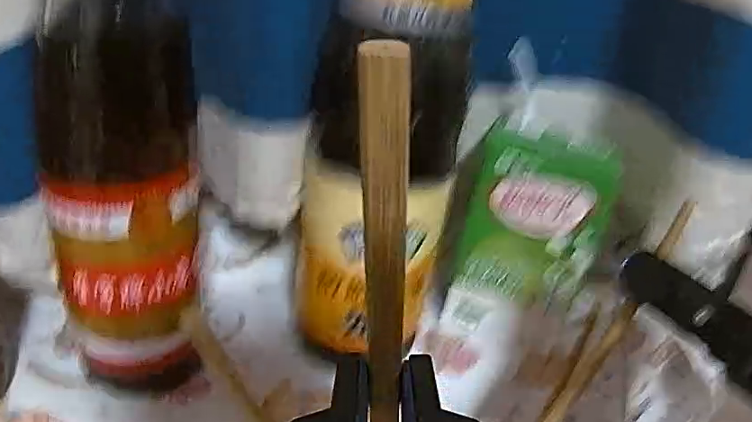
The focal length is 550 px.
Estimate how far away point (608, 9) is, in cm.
25.3
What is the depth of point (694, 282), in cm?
15.5
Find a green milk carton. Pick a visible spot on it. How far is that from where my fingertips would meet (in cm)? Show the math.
Where the fingertips would meet: pixel (375, 370), depth ≈ 13.1 cm
Green milk carton: pixel (541, 204), depth ≈ 25.0 cm
Ahead = object depth - fingertip depth = 25.0 - 13.1 = 11.9 cm
Right of the fingertips ≈ 7.7 cm
Down from the fingertips ≈ -4.5 cm
Total distance = √(ahead² + right² + down²) = √(11.9² + 7.7² + (-4.5)²) = 14.9 cm
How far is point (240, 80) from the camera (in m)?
0.206
